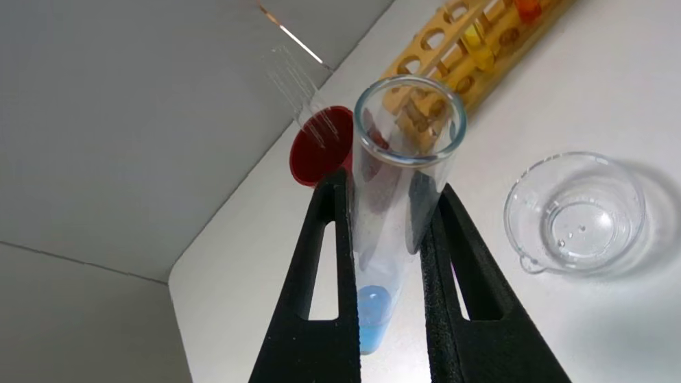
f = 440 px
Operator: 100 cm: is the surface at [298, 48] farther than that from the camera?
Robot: Nope
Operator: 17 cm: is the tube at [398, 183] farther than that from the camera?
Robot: Nope
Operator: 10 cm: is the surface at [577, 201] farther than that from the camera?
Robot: Yep
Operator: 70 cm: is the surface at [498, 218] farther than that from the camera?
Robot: Nope
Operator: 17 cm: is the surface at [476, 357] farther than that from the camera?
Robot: Nope
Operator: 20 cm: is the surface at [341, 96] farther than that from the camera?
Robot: Yep
